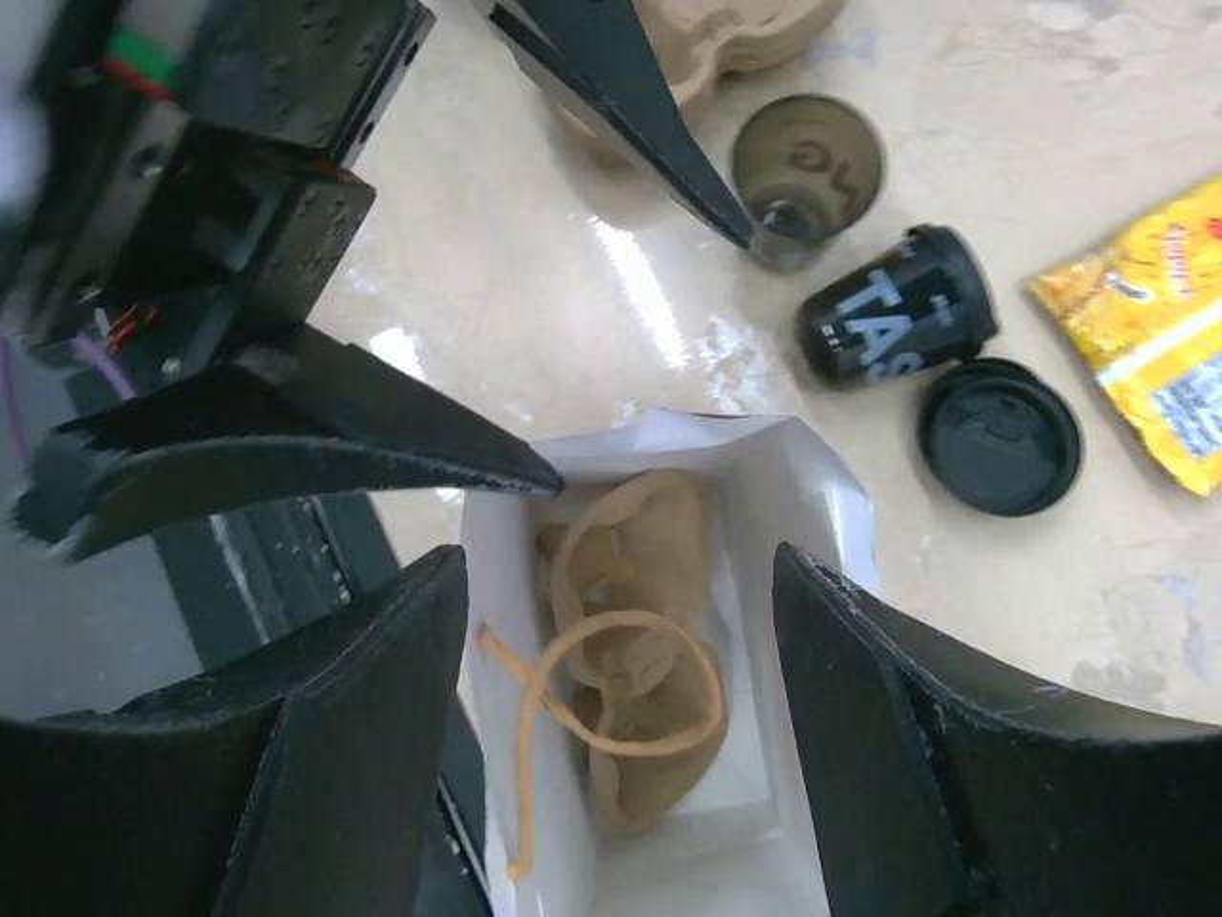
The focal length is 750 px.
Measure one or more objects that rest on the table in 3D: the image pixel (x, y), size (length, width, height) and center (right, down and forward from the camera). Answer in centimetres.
1. black cup: [925, 302], [9.9, 7.7, 8.5], [16.8, -8.2, 46.6] cm
2. black round lid: [997, 438], [9.8, 8.9, 2.9], [24.6, -1.1, 47.8] cm

